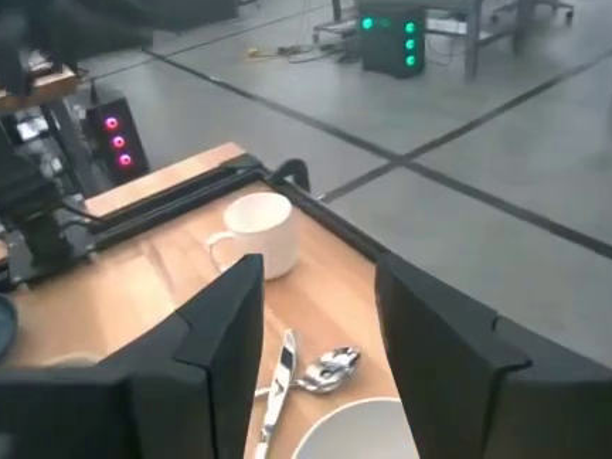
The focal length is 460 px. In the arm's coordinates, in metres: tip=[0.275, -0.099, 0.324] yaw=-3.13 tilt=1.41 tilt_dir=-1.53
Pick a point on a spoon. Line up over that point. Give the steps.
Spoon: at (326, 374)
Spot straight below the gripper: below the image
Error right in the image ~ -0.018 m
Error up in the image ~ 0.224 m
Image right, in the arm's axes = (cos(yaw), sin(yaw)) = (cos(-3.13), sin(-3.13)) = (-1.000, -0.012)
Image up, in the arm's axes = (-sin(yaw), cos(yaw)) = (0.012, -1.000)
Move = error right * image right + error up * image up = -0.018 * (-1.000, -0.012) + 0.224 * (0.012, -1.000) = (0.021, -0.224) m
Target = tip + move = (0.275, -0.099) + (0.021, -0.224) = (0.296, -0.323) m
Distance to move = sqrt(0.021**2 + (-0.224)**2) = 0.225 m
Lined up before moving (within 0.02 m)? 0.225 >= 0.02, so no
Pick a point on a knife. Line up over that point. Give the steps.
Knife: at (282, 376)
Spot straight below the gripper: below the image
Error right in the image ~ -0.064 m
Error up in the image ~ 0.234 m
Image right, in the arm's axes = (cos(yaw), sin(yaw)) = (cos(-3.13), sin(-3.13)) = (-1.000, -0.012)
Image up, in the arm's axes = (-sin(yaw), cos(yaw)) = (0.012, -1.000)
Move = error right * image right + error up * image up = -0.064 * (-1.000, -0.012) + 0.234 * (0.012, -1.000) = (0.067, -0.233) m
Target = tip + move = (0.275, -0.099) + (0.067, -0.233) = (0.342, -0.332) m
Distance to move = sqrt(0.067**2 + (-0.233)**2) = 0.242 m
Lined up before moving (within 0.02 m)? 0.242 >= 0.02, so no
